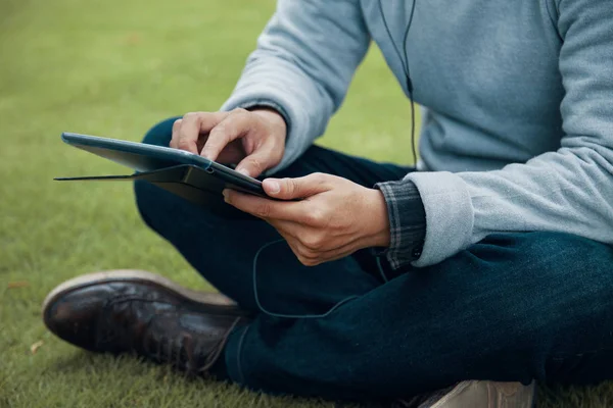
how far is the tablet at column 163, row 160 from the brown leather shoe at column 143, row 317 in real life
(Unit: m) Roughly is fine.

The segment joining the brown leather shoe at column 143, row 317 and the tablet at column 163, row 160 has a length of 0.4 metres.

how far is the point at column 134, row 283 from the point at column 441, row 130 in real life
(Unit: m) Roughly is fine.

The segment joining the point at column 441, row 130 and the point at column 134, row 283 has a length of 0.4 metres.

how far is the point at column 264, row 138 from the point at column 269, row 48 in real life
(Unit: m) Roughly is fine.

The segment joining the point at column 269, row 48 and the point at column 264, row 138 has a length of 0.2 metres.

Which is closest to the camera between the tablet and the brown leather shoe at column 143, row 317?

Of the tablet and the brown leather shoe at column 143, row 317, the shallower in depth is the tablet.

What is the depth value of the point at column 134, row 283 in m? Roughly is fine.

The picture puts the point at column 134, row 283 at a depth of 1.6 metres.

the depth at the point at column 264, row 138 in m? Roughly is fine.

The camera depth at the point at column 264, row 138 is 1.4 metres.

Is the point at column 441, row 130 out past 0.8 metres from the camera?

Yes

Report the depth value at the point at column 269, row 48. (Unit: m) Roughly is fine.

The range from the camera to the point at column 269, row 48 is 1.6 metres.

